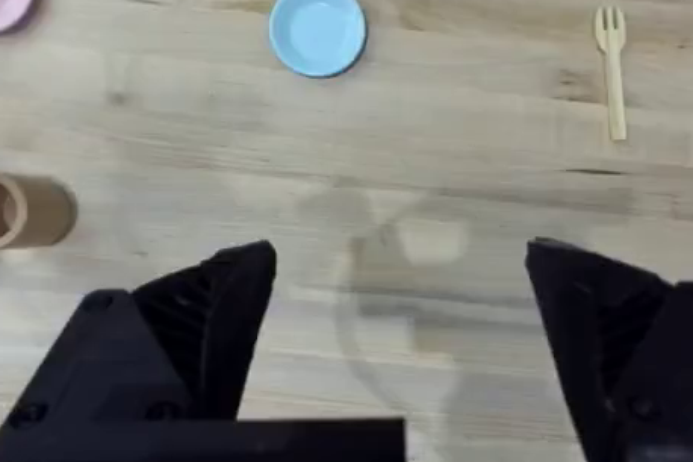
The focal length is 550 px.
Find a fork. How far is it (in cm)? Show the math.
Location: (613, 49)
Edge pixels: (609, 6), (611, 139)
Size in the image = √((611 − 609)² + (139 − 6)²) = 133 px
Real size ≈ 11.4 cm
Distance = focal length × real size / size in the image = 550 × 11.4 / 133 = 47.1 cm
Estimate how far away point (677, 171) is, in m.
0.475
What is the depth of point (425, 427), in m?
0.467
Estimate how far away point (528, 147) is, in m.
0.472
